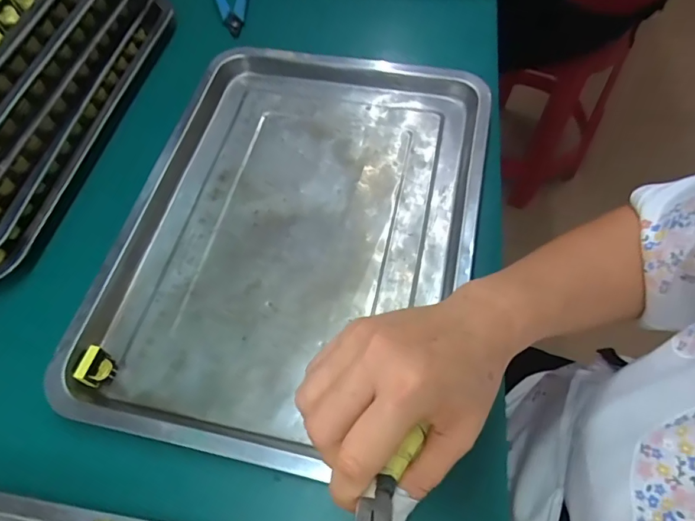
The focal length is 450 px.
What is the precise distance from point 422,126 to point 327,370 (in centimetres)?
30.3

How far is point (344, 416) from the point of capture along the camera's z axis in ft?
0.690

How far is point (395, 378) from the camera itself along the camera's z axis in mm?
203

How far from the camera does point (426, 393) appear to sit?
0.199 meters

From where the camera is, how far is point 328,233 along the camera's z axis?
39.5 cm

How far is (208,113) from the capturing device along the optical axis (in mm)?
459

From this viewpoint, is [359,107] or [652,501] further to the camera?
[359,107]

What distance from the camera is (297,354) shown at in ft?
1.127

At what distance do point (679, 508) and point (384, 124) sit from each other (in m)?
0.370

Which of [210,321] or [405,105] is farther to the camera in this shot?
[405,105]

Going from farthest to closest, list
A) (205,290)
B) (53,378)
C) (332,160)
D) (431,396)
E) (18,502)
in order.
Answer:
1. (332,160)
2. (205,290)
3. (53,378)
4. (18,502)
5. (431,396)

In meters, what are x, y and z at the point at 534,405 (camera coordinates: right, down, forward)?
(0.175, 0.136, 0.424)

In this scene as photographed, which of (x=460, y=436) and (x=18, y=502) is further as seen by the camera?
(x=18, y=502)

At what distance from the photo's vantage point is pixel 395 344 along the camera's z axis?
0.216 meters

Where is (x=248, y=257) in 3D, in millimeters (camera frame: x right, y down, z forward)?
(-85, -3, 390)

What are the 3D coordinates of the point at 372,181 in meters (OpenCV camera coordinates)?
(0.023, -0.074, 0.422)

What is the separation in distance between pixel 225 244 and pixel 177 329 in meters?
0.084

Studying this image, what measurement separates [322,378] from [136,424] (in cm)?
15.8

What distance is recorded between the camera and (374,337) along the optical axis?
220mm

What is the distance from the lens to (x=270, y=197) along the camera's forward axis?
42.0cm

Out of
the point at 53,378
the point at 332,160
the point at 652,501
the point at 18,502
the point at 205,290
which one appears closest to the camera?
the point at 652,501

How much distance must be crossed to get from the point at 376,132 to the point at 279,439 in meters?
0.299

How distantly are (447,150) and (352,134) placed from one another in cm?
9.5
